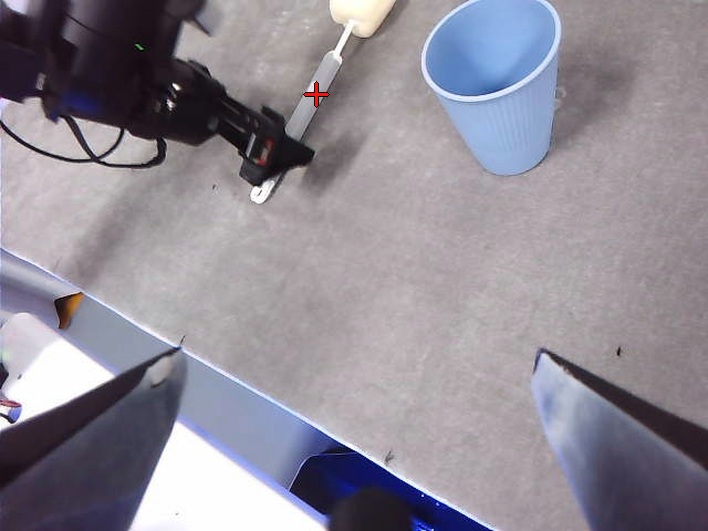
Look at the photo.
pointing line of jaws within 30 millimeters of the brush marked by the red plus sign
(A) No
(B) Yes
A
